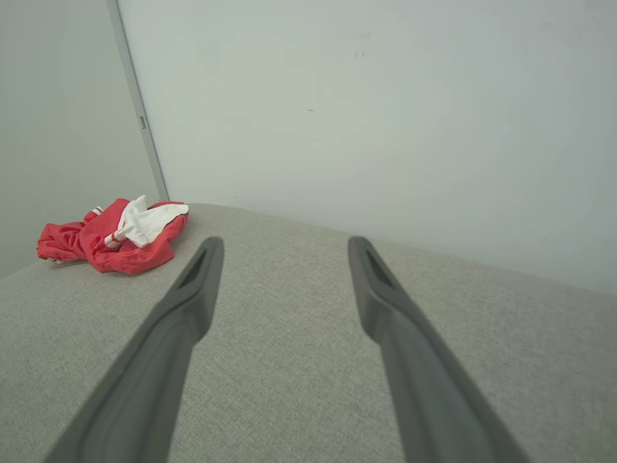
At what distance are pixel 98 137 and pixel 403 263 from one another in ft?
2.968

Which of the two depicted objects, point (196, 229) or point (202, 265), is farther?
point (196, 229)

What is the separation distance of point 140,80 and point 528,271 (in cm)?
108.4

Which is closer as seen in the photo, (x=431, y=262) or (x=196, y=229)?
(x=431, y=262)

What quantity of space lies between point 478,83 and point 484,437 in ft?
1.789

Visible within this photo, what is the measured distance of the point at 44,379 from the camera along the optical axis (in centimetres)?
25.8

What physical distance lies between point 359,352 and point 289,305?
87 mm

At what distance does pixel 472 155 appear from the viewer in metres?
0.524

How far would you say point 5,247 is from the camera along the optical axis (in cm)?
71.5

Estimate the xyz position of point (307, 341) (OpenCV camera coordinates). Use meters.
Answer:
(-0.001, 0.097, 0.280)

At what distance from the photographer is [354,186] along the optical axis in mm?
660

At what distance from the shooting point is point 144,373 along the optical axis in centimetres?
6.2

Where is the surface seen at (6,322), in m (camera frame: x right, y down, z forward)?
(-0.356, 0.108, 0.333)

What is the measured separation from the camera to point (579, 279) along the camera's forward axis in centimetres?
51.2

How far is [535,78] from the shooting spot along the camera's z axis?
0.443 meters

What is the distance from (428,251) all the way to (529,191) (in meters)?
0.206

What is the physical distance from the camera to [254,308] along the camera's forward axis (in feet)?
1.055

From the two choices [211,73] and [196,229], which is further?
[211,73]

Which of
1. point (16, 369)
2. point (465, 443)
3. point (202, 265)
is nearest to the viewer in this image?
point (465, 443)

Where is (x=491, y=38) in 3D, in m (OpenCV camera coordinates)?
(0.259, -0.272, 0.451)

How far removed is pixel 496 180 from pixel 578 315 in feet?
0.891

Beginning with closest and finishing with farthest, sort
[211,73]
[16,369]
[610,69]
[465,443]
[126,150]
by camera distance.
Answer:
[465,443] → [16,369] → [610,69] → [211,73] → [126,150]

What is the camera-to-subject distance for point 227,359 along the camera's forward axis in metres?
0.264
